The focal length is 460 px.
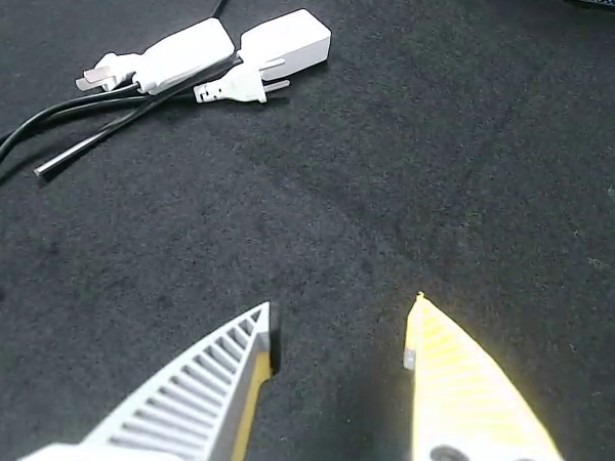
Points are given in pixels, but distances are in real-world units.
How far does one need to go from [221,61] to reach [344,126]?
0.237 feet

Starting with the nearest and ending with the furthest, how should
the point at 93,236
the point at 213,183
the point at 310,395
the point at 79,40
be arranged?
the point at 310,395
the point at 93,236
the point at 213,183
the point at 79,40

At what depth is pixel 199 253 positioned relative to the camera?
19.8 cm

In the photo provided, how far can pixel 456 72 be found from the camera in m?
0.283

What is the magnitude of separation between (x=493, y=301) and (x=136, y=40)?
0.233 meters

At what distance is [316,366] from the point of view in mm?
179

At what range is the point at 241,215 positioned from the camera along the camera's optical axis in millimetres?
210

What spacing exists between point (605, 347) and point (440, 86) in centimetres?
16.1

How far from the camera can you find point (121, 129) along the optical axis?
22.8cm

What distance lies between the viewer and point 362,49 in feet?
0.929

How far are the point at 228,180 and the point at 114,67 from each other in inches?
3.26

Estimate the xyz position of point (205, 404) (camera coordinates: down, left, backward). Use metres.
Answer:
(0.033, 0.019, -0.088)

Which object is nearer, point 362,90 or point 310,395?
point 310,395

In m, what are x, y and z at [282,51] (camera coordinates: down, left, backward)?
(-0.094, 0.013, -0.245)

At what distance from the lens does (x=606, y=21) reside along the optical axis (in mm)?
336

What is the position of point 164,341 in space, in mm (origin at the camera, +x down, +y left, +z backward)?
(42, 55, -177)

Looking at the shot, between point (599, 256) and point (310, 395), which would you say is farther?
point (599, 256)

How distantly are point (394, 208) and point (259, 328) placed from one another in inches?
4.97

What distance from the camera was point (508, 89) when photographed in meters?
0.281

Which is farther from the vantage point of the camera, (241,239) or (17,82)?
(17,82)

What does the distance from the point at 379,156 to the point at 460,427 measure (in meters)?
0.172

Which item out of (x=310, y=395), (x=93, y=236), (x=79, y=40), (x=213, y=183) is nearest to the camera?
(x=310, y=395)

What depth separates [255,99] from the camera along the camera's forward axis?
0.249 metres
